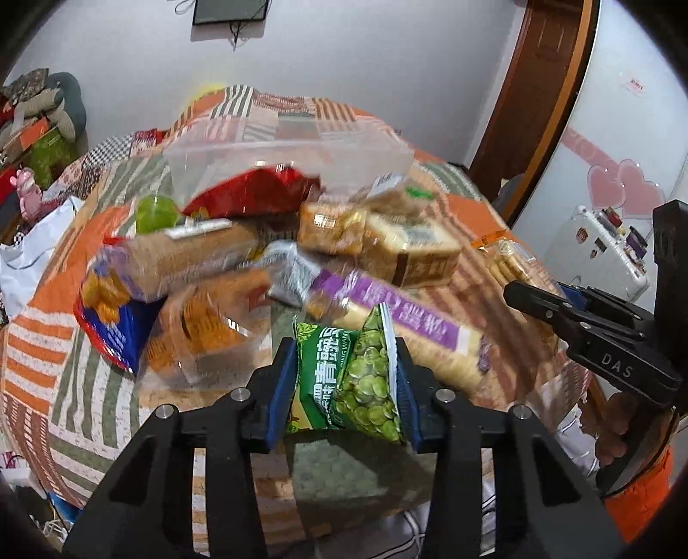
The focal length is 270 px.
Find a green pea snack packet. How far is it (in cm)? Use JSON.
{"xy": [364, 402], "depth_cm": 9.1}
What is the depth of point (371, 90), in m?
1.40
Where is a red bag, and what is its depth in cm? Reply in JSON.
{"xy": [254, 193], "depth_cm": 17.6}
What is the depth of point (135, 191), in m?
0.26
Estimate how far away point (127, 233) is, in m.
0.21
